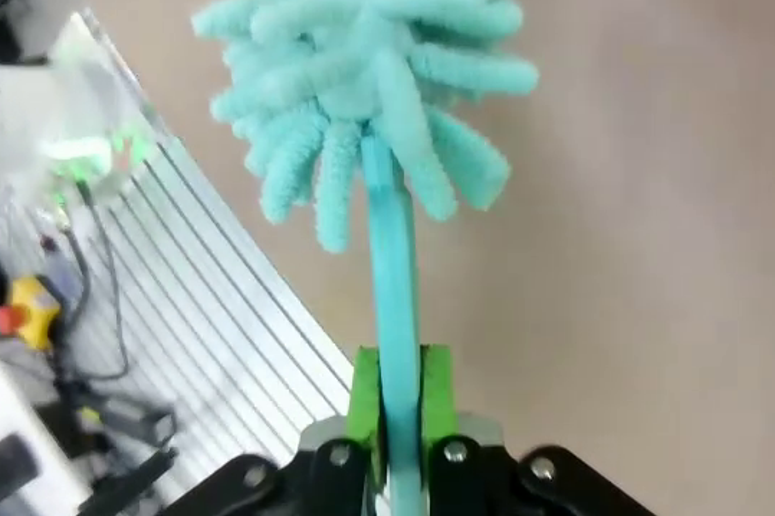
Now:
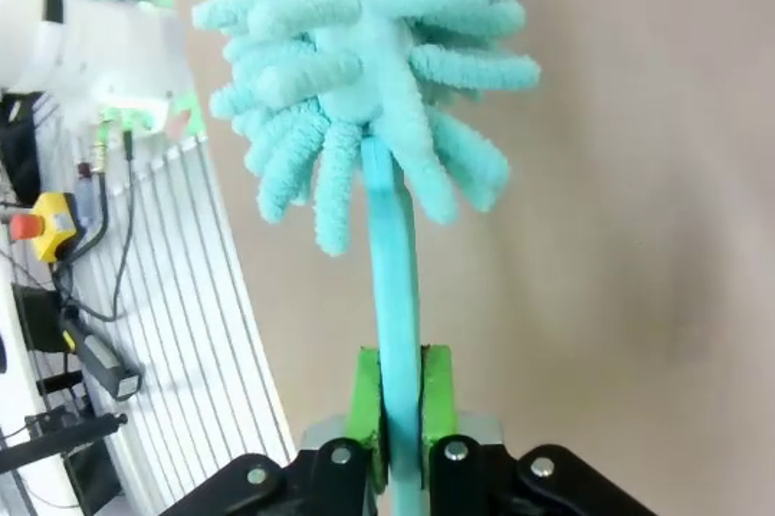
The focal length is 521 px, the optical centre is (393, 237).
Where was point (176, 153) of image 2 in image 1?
[130, 185]
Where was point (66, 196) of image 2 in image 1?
[38, 277]
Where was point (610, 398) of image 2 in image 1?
[611, 183]
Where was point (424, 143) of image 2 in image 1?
moved
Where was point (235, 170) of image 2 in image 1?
[208, 139]
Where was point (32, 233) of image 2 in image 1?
[20, 322]
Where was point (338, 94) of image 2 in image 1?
moved
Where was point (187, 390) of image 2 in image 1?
[223, 404]
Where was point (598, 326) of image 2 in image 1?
[574, 126]
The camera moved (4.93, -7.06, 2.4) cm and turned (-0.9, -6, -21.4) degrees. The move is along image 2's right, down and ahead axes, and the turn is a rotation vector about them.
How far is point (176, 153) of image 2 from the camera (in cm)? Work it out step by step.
Match in image 1: (130, 185)
Lens distortion: too large to triangulate
Depth ~ 57.7 cm
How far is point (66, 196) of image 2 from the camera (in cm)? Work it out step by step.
Match in image 1: (38, 277)
Lens distortion: too large to triangulate
Depth ~ 66.6 cm
